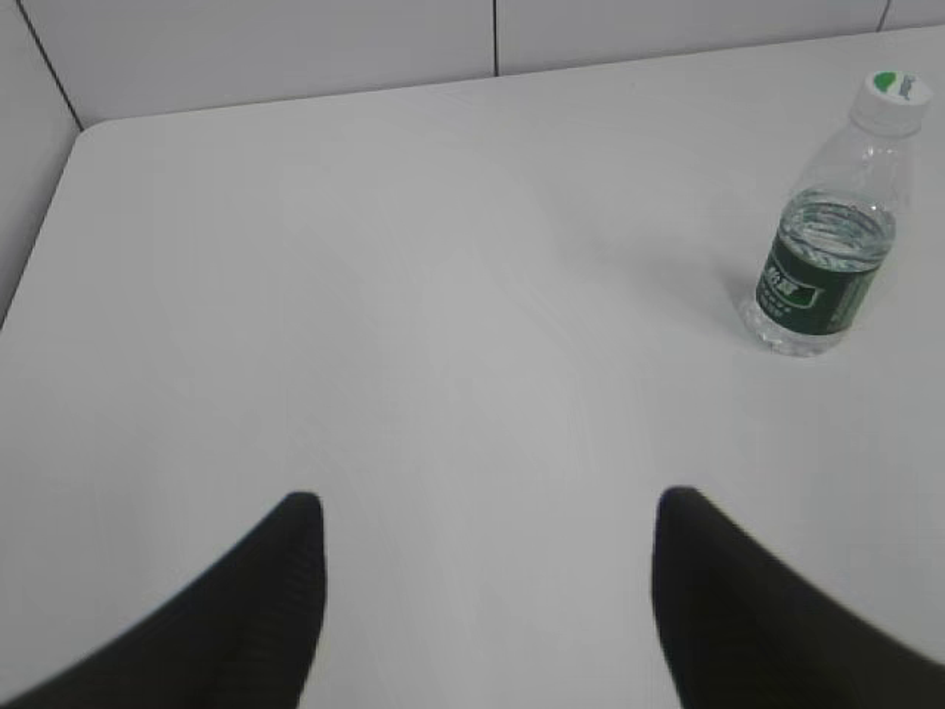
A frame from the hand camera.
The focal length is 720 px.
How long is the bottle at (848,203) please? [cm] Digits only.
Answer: 17.1
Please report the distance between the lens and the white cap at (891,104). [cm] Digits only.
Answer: 36.0
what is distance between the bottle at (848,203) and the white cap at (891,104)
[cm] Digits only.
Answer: 5.3
